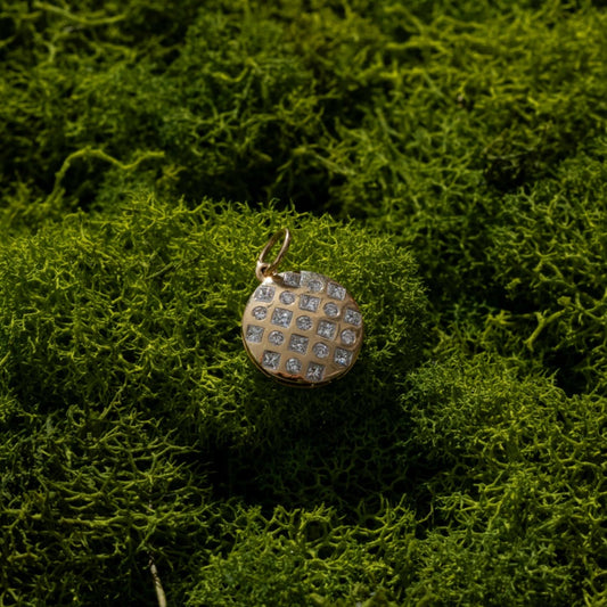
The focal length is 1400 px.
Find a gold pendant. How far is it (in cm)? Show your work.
Location: (300, 323)
Opposite edges: (261, 252), (331, 380)
Apparent size = √((331 − 261)² + (380 − 252)²) = 146 px
Physical size ≈ 1.9 cm
Depth = focal length × physical size / apparent size = 1400 × 1.9 / 146 = 18.2 cm
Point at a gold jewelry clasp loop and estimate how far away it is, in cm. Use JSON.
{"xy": [281, 253], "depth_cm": 18.4}
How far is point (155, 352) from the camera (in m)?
0.181
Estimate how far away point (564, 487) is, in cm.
17.9
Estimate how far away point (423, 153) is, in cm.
21.1
